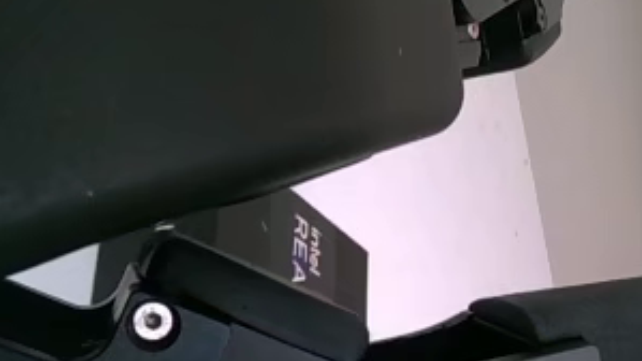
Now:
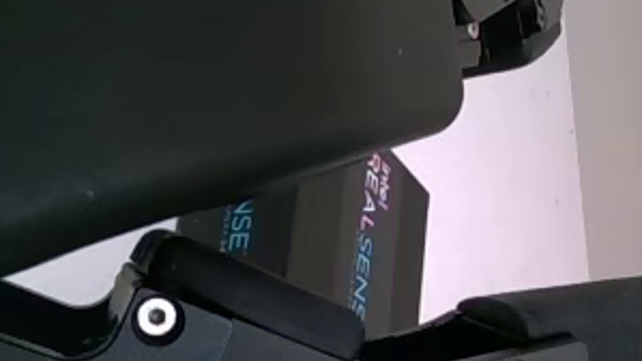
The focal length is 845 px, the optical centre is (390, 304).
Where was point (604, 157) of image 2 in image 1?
[560, 182]
